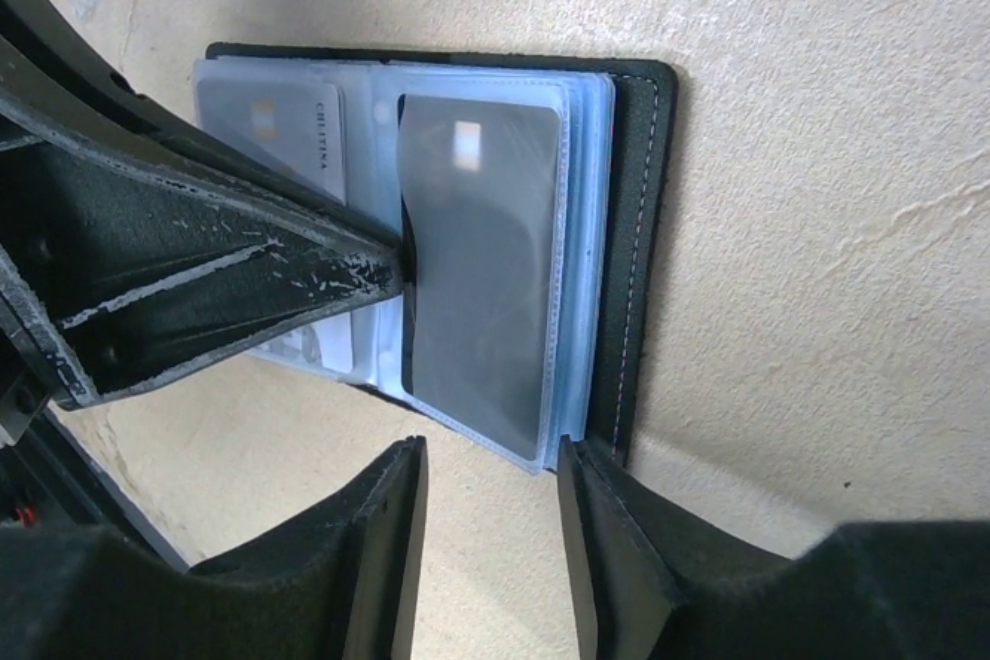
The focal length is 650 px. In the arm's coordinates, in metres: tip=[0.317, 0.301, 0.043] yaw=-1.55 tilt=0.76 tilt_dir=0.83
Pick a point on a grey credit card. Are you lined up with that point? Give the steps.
Grey credit card: at (479, 147)
Where the gripper would land if it went straight down: (542, 434)
Offset right in the image ≈ -0.016 m
Offset up in the image ≈ 0.071 m
Image right, in the arm's axes = (cos(yaw), sin(yaw)) = (cos(-1.55), sin(-1.55)) = (0.021, -1.000)
Image up, in the arm's axes = (-sin(yaw), cos(yaw)) = (1.000, 0.021)
Move = offset right × image right + offset up × image up = -0.016 × (0.021, -1.000) + 0.071 × (1.000, 0.021) = (0.071, 0.017) m
New position = tip + move = (0.317, 0.301) + (0.071, 0.017) = (0.388, 0.318) m
Distance to move = √(0.071² + 0.017²) = 0.073 m
Lined up (within 0.02 m)? 0.073 ≥ 0.02, so no
